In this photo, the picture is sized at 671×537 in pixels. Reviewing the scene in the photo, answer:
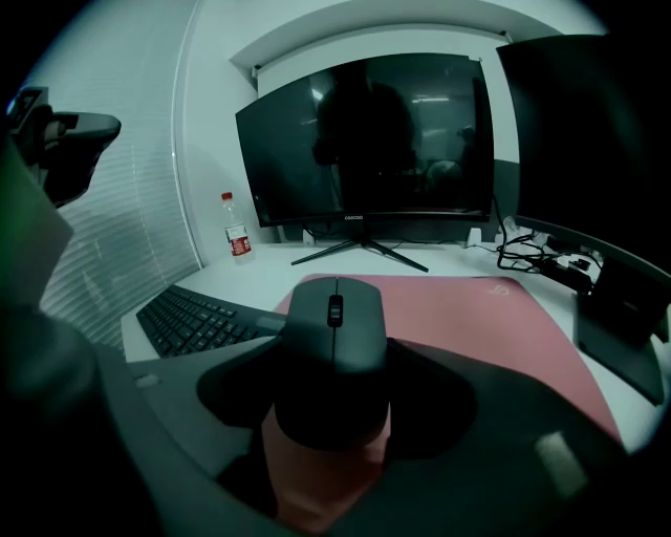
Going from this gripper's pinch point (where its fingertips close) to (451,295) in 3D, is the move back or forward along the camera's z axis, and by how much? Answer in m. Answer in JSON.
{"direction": "forward", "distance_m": 0.109}

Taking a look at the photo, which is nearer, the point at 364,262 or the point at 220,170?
the point at 364,262

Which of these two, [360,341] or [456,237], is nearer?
[360,341]

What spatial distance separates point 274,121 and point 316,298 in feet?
1.455

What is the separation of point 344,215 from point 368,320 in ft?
1.009

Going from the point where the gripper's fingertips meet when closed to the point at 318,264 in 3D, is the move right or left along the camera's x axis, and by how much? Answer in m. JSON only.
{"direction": "left", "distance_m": 0.037}

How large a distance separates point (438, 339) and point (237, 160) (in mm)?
928

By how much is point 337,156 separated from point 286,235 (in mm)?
410

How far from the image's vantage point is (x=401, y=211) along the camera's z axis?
31.8cm

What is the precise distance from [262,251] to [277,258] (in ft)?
0.481

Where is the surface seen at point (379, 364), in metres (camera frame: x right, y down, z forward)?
(0.028, 0.063, 0.089)

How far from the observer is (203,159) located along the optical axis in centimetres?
45.2

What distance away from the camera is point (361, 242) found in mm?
447

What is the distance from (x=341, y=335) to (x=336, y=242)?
1.510 feet

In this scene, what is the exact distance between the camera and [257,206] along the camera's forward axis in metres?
0.446

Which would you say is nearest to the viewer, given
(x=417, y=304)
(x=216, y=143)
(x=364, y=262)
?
(x=417, y=304)

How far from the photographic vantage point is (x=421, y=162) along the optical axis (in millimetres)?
254

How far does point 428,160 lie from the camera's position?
0.249 m

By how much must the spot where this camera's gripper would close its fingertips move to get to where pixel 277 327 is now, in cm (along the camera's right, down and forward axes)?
(-6.1, 2.1, 6.5)

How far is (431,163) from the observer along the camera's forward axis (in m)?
0.249

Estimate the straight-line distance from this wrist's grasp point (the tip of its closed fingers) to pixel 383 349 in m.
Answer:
0.040

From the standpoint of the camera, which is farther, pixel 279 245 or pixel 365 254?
pixel 279 245

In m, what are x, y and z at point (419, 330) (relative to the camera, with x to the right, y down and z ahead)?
(0.103, 0.081, 0.173)

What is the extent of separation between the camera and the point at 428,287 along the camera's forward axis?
243 millimetres

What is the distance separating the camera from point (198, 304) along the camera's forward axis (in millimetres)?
225

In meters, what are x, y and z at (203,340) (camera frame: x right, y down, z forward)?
(-0.165, 0.095, 0.154)

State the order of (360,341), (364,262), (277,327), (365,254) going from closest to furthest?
(360,341), (277,327), (364,262), (365,254)
